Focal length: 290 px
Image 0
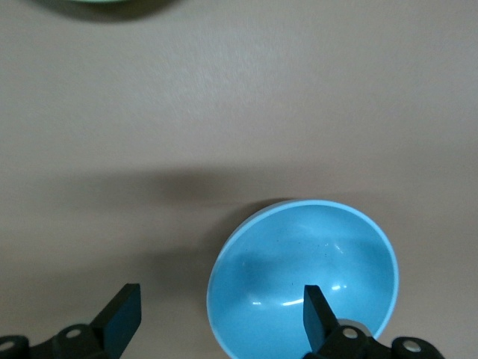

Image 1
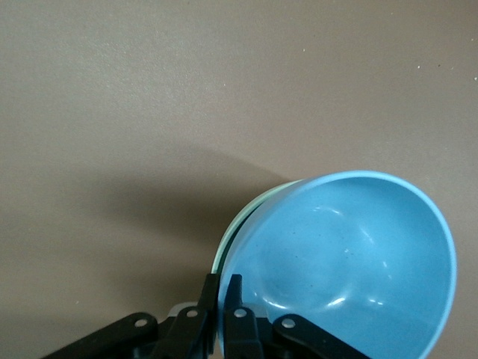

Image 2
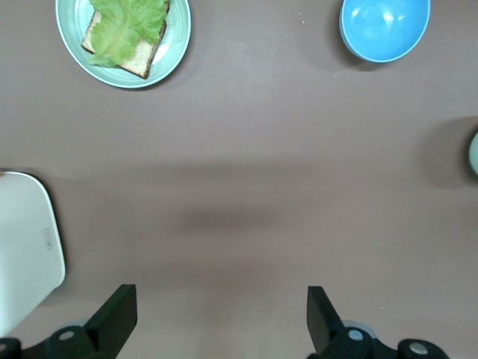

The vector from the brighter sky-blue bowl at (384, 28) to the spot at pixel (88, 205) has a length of 59.3 cm.
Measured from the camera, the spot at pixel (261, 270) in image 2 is 57.4 cm away.
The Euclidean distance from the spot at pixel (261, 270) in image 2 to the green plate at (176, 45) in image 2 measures 43.4 cm.
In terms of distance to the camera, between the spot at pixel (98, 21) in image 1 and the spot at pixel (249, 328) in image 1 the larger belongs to the spot at pixel (98, 21) in image 1.
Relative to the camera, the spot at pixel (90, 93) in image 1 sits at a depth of 19.0 cm.
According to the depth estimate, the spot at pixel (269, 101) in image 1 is 21.4 cm from the camera.
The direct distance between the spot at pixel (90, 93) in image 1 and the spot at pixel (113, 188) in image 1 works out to 6.5 cm.
